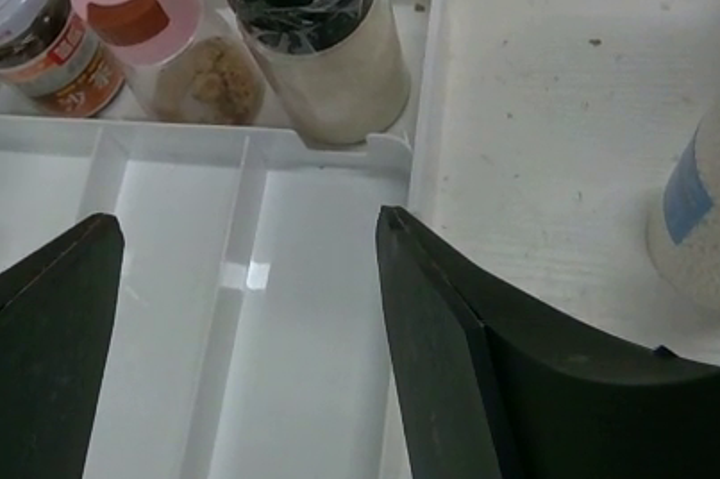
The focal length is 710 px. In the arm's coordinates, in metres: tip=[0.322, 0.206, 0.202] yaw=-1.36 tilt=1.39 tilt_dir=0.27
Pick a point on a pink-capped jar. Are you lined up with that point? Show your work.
Pink-capped jar: pixel (190, 70)
Where the gripper would land if it went straight down: (385, 375)
Gap right in the picture ≈ -0.067 m
Gap up in the picture ≈ 0.126 m
Picture right, in the arm's axes = (cos(yaw), sin(yaw)) = (cos(-1.36), sin(-1.36)) = (0.209, -0.978)
Picture up, in the arm's axes = (-sin(yaw), cos(yaw)) = (0.978, 0.209)
Move = gap right × picture right + gap up × picture up = -0.067 × (0.209, -0.978) + 0.126 × (0.978, 0.209) = (0.109, 0.092) m
Goal = tip + move = (0.322, 0.206) + (0.109, 0.092) = (0.431, 0.298) m
Distance to move = √(0.109² + 0.092²) = 0.143 m
Lined up (within 0.02 m)? 0.143 ≥ 0.02, so no
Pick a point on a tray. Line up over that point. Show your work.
Tray: pixel (251, 436)
Where the gripper would land if it went straight down: (385, 375)
Gap right in the picture ≈ -0.060 m
Gap up in the picture ≈ -0.023 m
Picture right, in the arm's axes = (cos(yaw), sin(yaw)) = (cos(-1.36), sin(-1.36)) = (0.209, -0.978)
Picture up, in the arm's axes = (-sin(yaw), cos(yaw)) = (0.978, 0.209)
Move = gap right × picture right + gap up × picture up = -0.060 × (0.209, -0.978) + (-0.023) × (0.978, 0.209) = (-0.035, 0.054) m
Goal = tip + move = (0.322, 0.206) + (-0.035, 0.054) = (0.287, 0.260) m
Distance to move = √((-0.035)² + 0.054²) = 0.064 m
Lined up before moving (within 0.02 m)? 0.064 ≥ 0.02, so no
